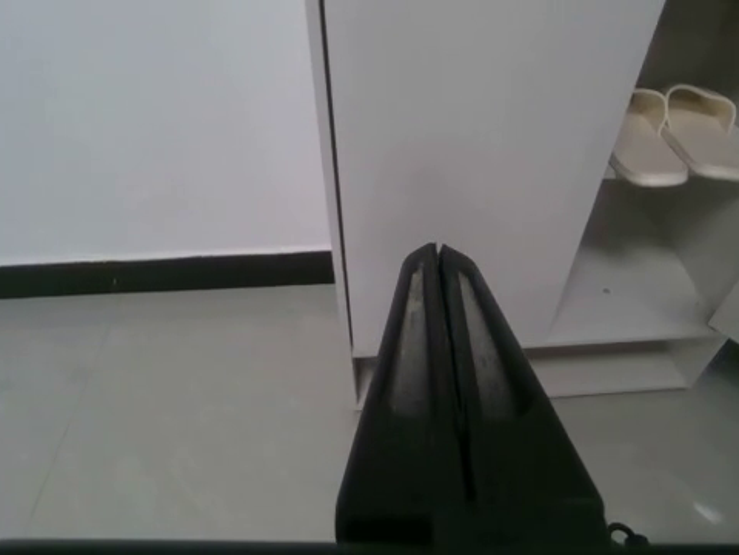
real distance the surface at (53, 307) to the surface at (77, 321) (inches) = 2.2
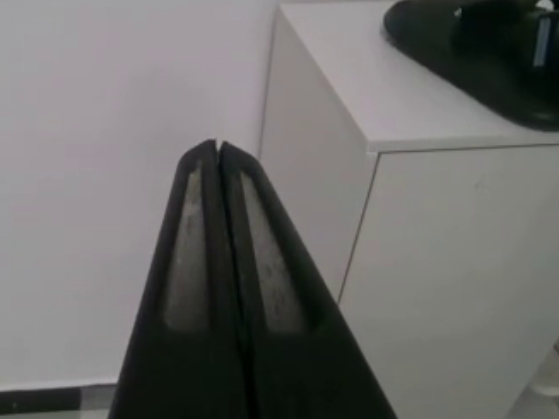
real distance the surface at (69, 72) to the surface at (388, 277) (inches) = 15.3
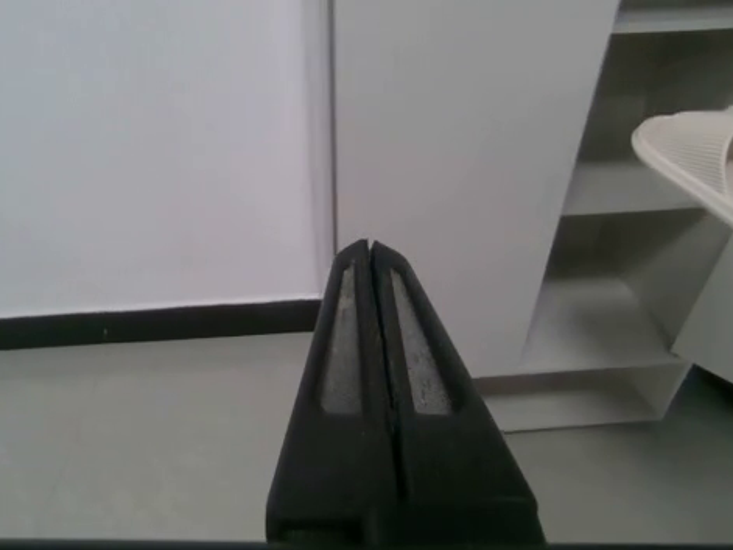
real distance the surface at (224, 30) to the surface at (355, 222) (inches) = 13.1
